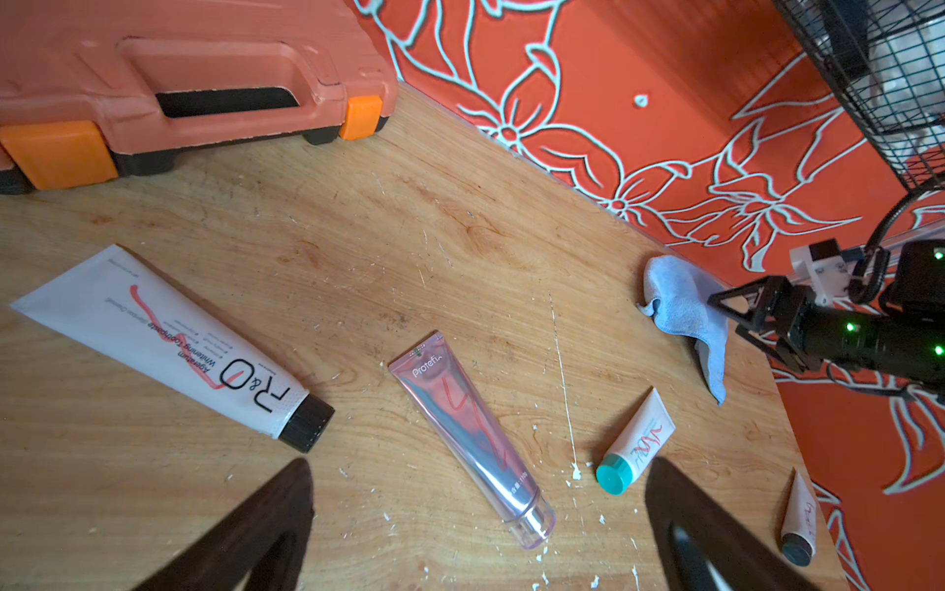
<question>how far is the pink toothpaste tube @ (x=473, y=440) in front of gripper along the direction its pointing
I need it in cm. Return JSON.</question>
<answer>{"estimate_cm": 10.9}</answer>
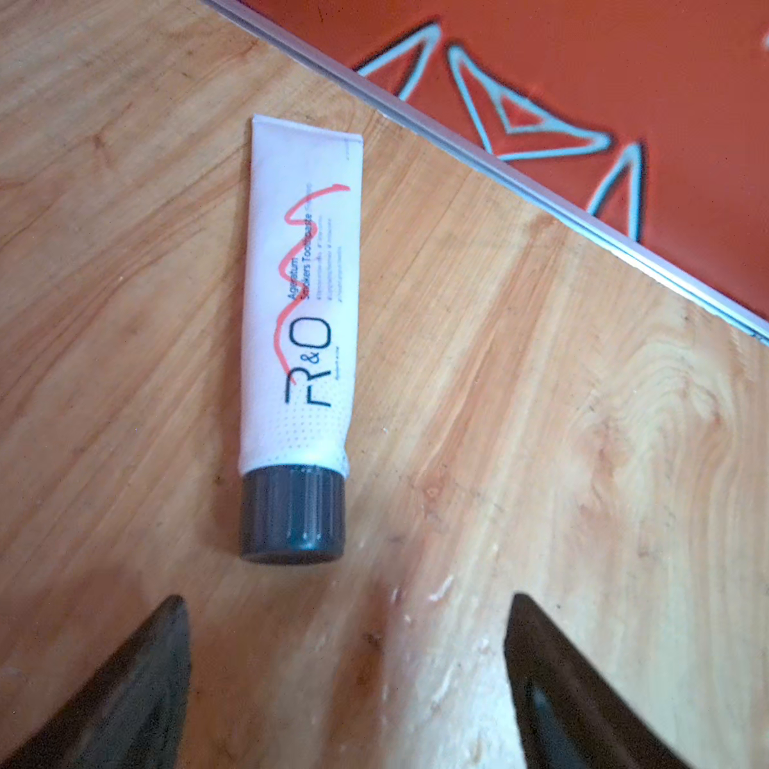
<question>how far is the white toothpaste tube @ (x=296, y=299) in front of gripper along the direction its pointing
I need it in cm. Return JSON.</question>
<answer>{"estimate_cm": 7.4}</answer>
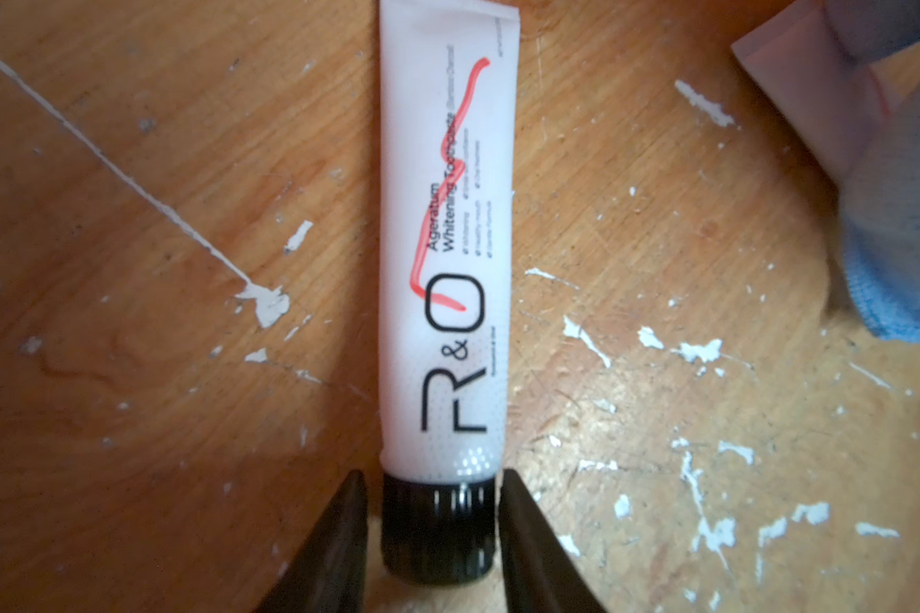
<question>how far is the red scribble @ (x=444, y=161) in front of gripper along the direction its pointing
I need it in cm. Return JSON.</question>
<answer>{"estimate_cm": 3.7}</answer>
